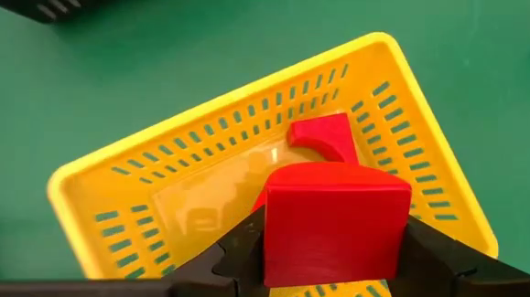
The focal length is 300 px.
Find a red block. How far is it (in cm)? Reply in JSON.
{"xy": [339, 202], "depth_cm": 7.5}
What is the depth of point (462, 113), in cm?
18.9
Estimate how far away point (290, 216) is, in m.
0.075
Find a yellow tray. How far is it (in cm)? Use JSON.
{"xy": [149, 197], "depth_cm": 15.2}
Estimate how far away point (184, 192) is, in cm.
15.8
